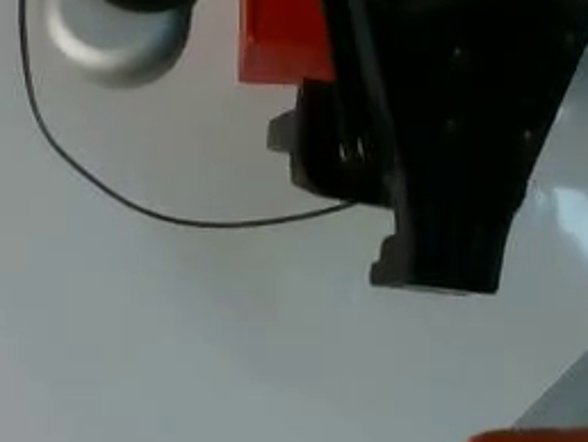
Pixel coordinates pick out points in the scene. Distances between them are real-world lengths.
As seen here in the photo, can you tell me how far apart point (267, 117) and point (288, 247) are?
3.5cm

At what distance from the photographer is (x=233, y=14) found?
14.73 inches

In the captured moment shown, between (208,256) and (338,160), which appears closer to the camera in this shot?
(338,160)

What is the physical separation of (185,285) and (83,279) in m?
0.027

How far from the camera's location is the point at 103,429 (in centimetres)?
36.5

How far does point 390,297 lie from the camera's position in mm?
373

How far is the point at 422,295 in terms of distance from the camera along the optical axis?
0.374 m

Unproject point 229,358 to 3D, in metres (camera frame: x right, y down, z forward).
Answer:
(-0.017, 0.037, 0.368)

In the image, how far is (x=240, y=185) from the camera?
372 mm

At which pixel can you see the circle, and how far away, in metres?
(158,210), 0.370 metres

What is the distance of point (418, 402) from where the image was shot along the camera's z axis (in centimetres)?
37.1

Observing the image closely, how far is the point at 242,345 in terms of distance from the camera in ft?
1.210

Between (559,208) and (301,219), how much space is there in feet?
0.228

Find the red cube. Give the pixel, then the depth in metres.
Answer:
(281, 19), 0.323 metres

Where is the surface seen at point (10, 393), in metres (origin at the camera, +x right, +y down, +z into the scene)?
(-0.074, 0.045, 0.364)

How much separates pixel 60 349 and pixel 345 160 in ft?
0.378

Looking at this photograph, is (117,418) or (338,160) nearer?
(338,160)

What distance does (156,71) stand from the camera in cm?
21.7
